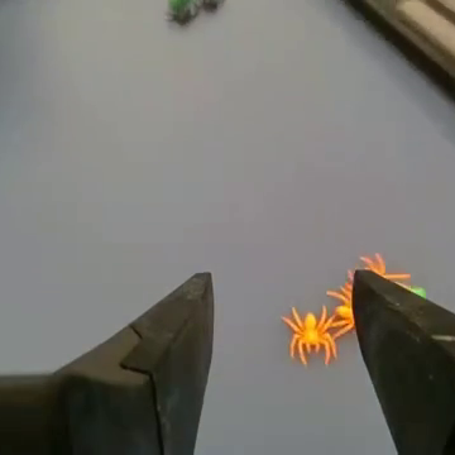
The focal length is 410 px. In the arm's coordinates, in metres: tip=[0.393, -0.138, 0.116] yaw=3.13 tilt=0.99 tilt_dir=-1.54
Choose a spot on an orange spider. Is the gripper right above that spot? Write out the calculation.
Orange spider: at (312, 336)
Spot straight below the gripper: (277, 401)
Offset right in the image ~ 0.020 m
Offset up in the image ~ 0.032 m
Image right, in the arm's axes = (cos(yaw), sin(yaw)) = (cos(3.13), sin(3.13)) = (-1.000, 0.012)
Image up, in the arm's axes = (-sin(yaw), cos(yaw)) = (-0.012, -1.000)
Move = offset right * image right + offset up * image up = 0.020 * (-1.000, 0.012) + 0.032 * (-0.012, -1.000) = (-0.020, -0.032) m
Goal = tip + move = (0.393, -0.138) + (-0.020, -0.032) = (0.373, -0.170) m
Distance to move = sqrt((-0.020)**2 + (-0.032)**2) = 0.038 m
Lined up (within 0.02 m)? 0.038 >= 0.02, so no
